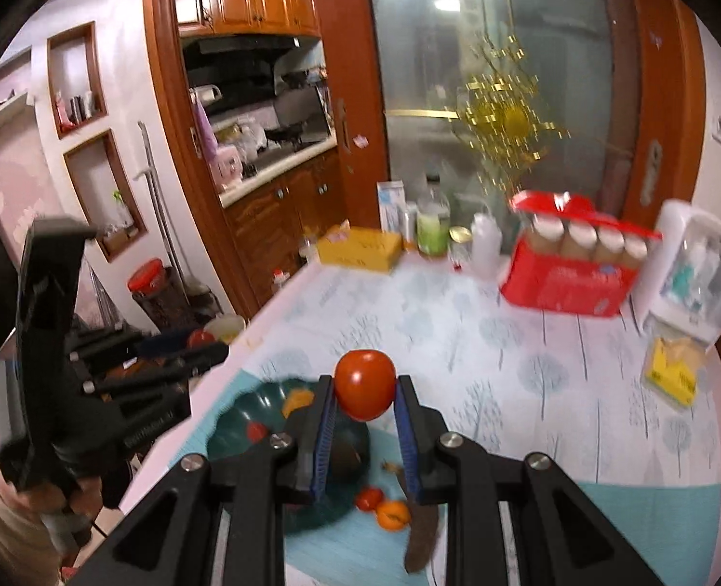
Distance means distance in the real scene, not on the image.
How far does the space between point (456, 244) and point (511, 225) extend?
0.154m

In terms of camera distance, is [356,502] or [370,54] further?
[370,54]

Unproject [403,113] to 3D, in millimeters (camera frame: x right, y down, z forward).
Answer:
(96, -415, 586)

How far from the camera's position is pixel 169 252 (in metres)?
1.217

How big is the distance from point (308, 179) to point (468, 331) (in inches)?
62.10

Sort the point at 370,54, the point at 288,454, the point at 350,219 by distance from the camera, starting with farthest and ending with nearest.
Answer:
1. the point at 350,219
2. the point at 370,54
3. the point at 288,454

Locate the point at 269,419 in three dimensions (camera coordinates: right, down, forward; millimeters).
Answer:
(-137, 186, 395)

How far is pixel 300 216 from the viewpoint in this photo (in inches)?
69.54

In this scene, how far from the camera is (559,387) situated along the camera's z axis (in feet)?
1.240

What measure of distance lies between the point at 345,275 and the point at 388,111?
403mm

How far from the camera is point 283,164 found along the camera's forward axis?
151.4cm

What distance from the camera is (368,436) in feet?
1.140

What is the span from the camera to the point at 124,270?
1.134 m

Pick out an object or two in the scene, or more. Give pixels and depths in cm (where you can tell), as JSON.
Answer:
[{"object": "orange-red round tomato", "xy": [365, 384], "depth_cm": 10.0}, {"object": "small red fruit", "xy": [369, 498], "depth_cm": 28.1}, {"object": "flat yellow cardboard box", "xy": [361, 248], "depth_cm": 65.5}, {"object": "white plastic appliance", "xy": [690, 274]}, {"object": "round tabletop", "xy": [531, 361], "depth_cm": 42.6}]

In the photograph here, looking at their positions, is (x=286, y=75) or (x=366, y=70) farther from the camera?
(x=286, y=75)

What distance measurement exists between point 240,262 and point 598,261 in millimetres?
1347

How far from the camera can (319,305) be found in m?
0.590

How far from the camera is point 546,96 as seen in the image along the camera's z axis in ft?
1.375
